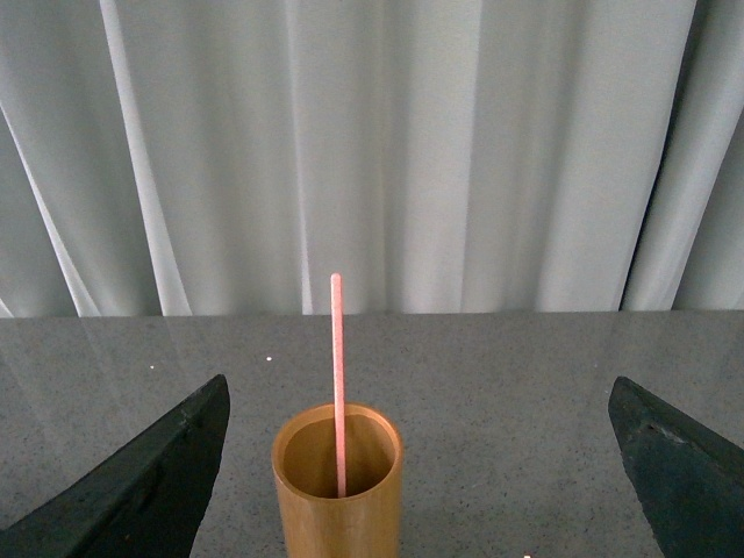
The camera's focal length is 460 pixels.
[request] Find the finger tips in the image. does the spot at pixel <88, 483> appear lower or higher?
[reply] Lower
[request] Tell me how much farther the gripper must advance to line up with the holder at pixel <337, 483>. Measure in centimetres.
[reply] 14.3 cm
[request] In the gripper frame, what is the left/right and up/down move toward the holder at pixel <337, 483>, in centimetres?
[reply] Left: 3.4 cm, down: 22.4 cm
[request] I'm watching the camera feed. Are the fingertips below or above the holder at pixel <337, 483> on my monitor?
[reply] Above
